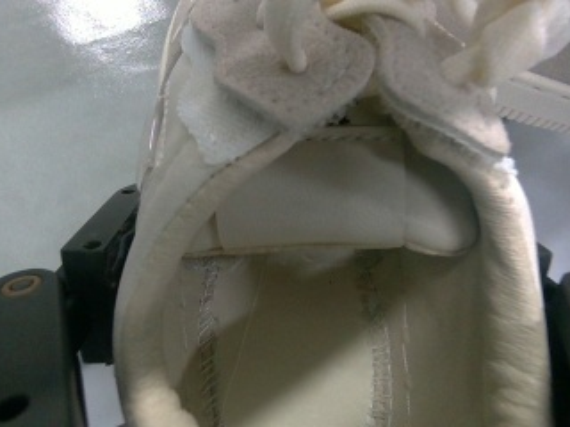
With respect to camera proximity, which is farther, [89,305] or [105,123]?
[105,123]

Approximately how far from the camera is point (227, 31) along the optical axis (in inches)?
2.51

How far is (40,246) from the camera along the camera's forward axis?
143 millimetres

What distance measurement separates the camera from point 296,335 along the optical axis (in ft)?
0.296

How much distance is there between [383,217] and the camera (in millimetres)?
65

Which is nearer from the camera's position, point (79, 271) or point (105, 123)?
point (79, 271)

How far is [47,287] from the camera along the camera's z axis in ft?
0.216

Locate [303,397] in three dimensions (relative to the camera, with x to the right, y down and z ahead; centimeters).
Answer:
(0.4, 4.2, 8.8)

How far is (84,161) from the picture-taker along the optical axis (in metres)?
0.162

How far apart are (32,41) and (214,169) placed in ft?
0.631

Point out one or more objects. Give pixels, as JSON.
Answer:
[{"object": "cream sneaker", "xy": [332, 267]}]

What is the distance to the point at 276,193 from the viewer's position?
2.54 inches

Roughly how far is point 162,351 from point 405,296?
0.050 metres

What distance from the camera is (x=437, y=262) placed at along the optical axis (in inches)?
2.95

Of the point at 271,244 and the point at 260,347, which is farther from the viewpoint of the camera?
the point at 260,347

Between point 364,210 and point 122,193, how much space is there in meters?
0.064

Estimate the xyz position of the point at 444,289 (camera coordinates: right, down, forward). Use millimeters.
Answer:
(30, 14, 74)

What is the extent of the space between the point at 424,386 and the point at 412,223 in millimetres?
36
